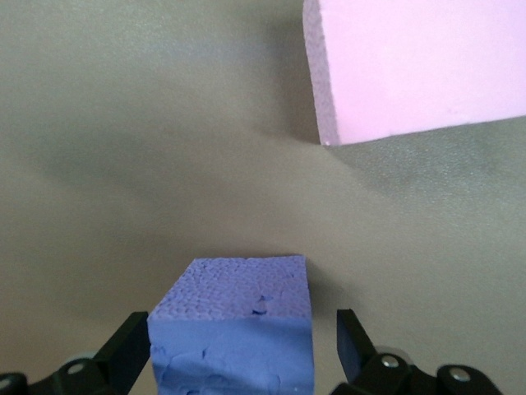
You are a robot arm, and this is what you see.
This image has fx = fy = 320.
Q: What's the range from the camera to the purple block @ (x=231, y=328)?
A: 11.1 cm
